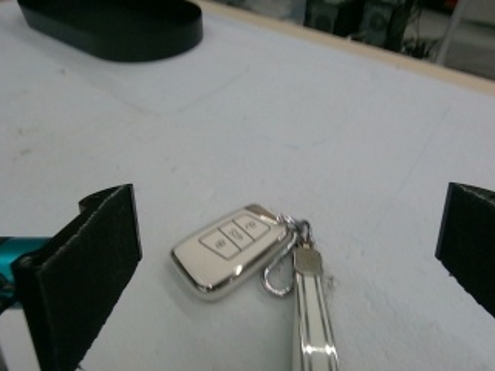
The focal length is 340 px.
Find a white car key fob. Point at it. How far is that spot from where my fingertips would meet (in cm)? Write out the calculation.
Where the fingertips would meet: pixel (278, 204), depth ≈ 11.2 cm
White car key fob: pixel (234, 246), depth ≈ 19.3 cm
Forward = object depth − fingertip depth = 19.3 − 11.2 = 8.1 cm
Right of the fingertips ≈ -1.9 cm
Down from the fingertips ≈ 2.9 cm
Total distance = √(forward² + right² + down²) = √(8.1² + (-1.9)² + 2.9²) = 8.8 cm
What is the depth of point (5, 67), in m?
0.384
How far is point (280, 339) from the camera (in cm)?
17.2
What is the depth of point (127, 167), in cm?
26.4
